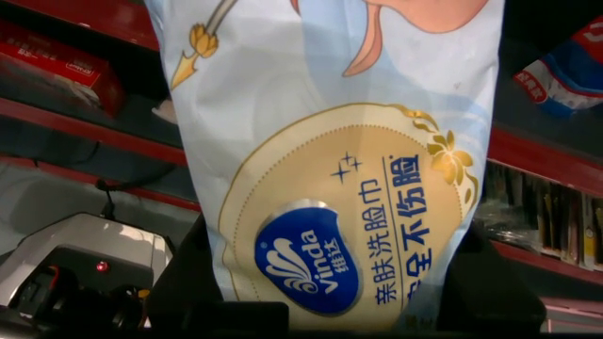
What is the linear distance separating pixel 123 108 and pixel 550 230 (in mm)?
1102

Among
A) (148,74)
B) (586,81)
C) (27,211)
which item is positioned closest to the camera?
(586,81)

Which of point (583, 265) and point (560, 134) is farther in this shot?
point (583, 265)

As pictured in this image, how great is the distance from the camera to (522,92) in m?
0.372

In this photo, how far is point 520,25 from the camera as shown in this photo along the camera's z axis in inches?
15.44

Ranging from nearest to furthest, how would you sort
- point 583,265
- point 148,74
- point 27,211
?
point 148,74 → point 583,265 → point 27,211

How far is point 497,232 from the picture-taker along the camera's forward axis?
77.7 cm

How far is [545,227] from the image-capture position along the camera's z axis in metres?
0.803

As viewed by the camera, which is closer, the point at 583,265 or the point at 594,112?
the point at 594,112

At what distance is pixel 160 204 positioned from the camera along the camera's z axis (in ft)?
3.561

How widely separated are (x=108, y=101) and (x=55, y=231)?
0.630 meters

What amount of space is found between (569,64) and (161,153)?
0.710m

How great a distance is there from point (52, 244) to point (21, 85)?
0.549 m

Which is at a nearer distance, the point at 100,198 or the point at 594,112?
the point at 594,112

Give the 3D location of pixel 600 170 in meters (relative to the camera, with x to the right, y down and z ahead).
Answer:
(0.364, 0.000, 0.370)

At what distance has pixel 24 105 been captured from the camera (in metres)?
0.642

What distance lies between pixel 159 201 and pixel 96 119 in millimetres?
450

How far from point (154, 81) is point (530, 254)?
1.020 metres

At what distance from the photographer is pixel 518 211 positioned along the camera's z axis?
0.760 m

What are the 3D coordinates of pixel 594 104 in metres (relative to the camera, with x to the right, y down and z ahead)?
(0.337, -0.076, 0.348)

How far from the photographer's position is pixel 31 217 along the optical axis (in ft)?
3.324

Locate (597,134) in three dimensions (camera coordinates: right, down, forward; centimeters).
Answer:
(36.4, -4.5, 37.3)

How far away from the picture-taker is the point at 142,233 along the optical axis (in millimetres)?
1045
